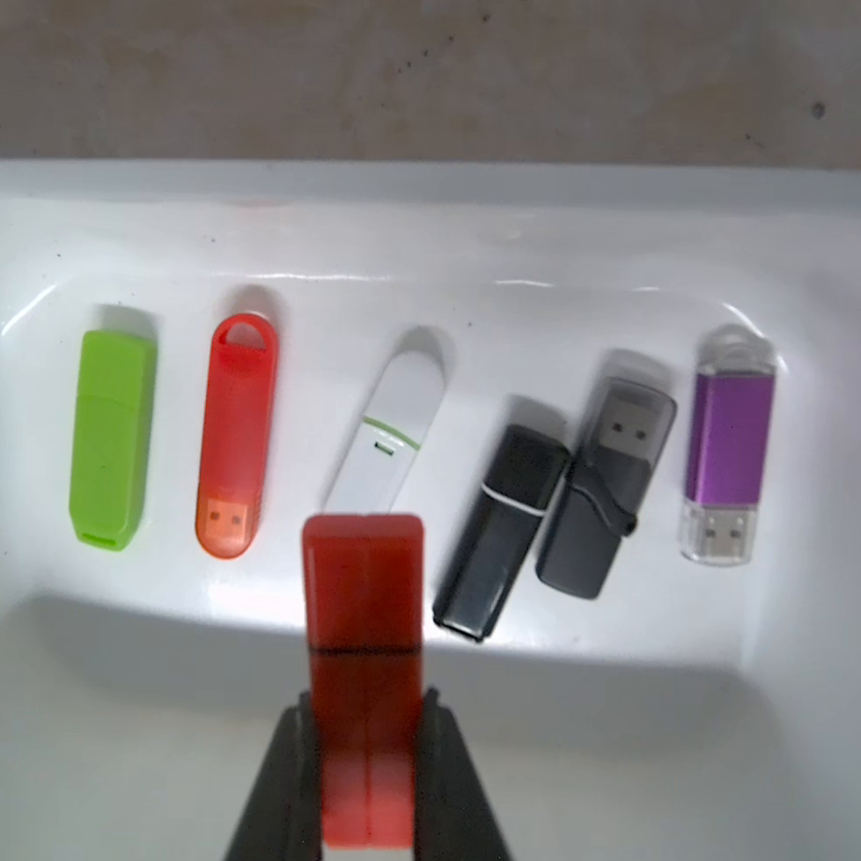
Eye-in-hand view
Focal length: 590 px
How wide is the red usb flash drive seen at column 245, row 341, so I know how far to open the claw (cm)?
Roughly 1.8 cm.
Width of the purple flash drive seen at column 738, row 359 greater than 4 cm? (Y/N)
N.
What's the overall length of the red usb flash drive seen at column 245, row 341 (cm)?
Roughly 6.2 cm.
